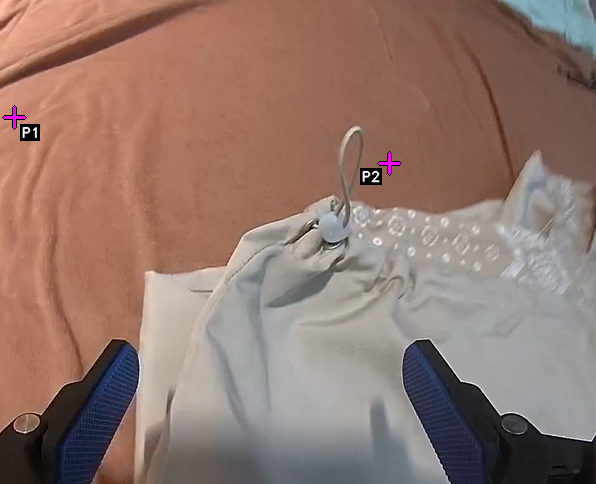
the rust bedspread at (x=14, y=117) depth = 202 mm
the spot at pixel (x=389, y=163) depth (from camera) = 266 mm
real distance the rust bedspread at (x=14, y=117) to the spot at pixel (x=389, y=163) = 269 mm
